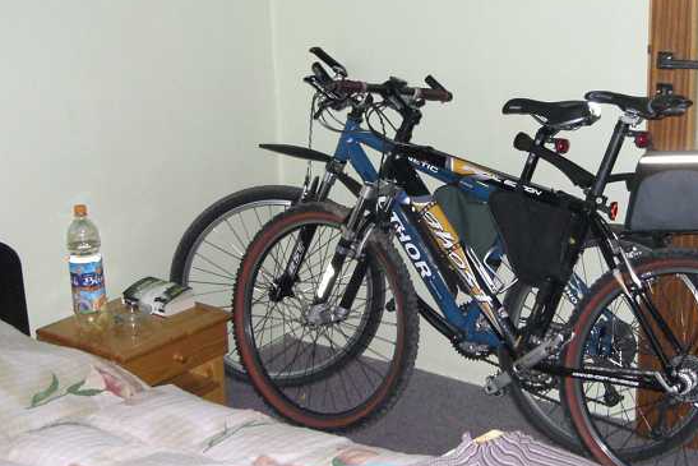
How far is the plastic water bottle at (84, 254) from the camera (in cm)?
289.9
